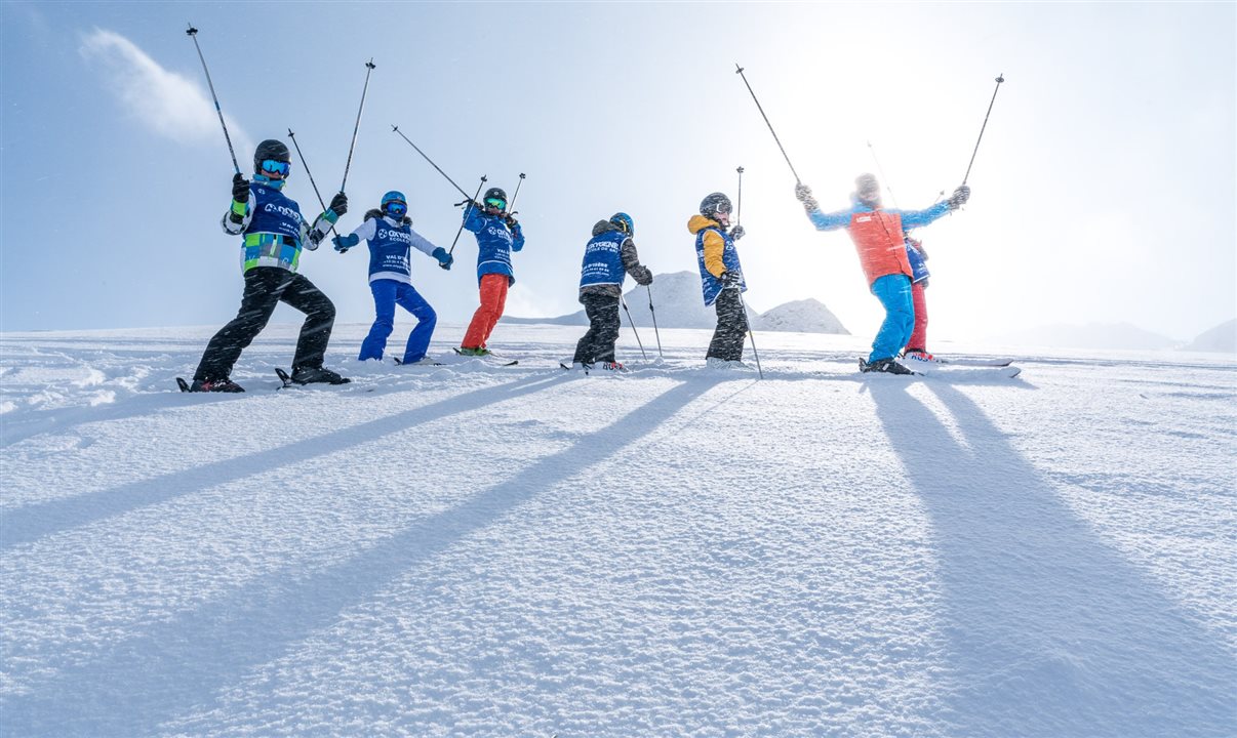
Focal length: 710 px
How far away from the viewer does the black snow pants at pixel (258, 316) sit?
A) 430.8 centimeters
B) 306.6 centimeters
A
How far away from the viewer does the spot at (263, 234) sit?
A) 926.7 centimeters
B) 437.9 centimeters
B
